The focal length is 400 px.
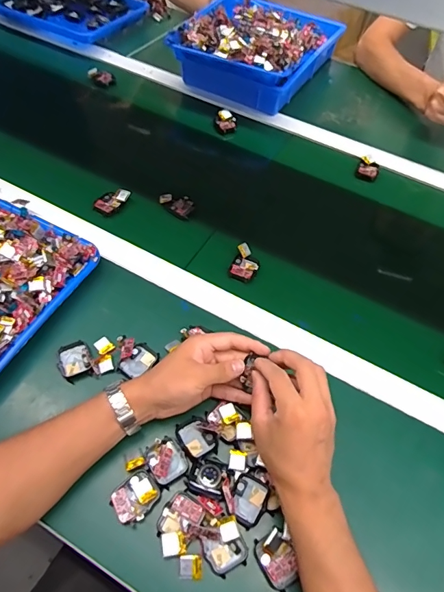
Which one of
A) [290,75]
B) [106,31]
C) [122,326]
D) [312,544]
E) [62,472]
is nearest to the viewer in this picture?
[312,544]

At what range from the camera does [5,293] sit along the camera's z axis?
510mm

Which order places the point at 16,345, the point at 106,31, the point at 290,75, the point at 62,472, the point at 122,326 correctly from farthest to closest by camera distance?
the point at 106,31 → the point at 290,75 → the point at 122,326 → the point at 16,345 → the point at 62,472

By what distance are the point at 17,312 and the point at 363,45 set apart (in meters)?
0.872

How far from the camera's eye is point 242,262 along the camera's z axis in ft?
1.923

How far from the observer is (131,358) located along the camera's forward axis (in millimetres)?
494

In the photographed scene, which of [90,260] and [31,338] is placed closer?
[31,338]

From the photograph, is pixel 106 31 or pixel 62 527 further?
pixel 106 31

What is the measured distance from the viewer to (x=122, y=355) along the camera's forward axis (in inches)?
19.35

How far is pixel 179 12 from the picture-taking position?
1014 mm

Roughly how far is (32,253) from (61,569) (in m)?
0.426

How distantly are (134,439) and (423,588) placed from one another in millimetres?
319

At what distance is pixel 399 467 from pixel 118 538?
30.9 centimetres

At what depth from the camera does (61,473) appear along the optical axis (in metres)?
0.386

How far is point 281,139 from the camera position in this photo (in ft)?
2.545

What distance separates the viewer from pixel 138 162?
1.458 metres

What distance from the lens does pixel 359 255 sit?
1155 millimetres

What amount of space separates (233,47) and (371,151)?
31.1 centimetres

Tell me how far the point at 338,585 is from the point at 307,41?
87.5 centimetres

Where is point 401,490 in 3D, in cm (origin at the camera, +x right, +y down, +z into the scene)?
(19.4, 21.1, 43.9)

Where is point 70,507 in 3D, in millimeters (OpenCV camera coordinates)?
(-152, 212, 406)

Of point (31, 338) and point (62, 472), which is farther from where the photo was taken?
point (31, 338)

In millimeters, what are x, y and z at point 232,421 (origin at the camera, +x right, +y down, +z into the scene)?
(12, 139, 449)
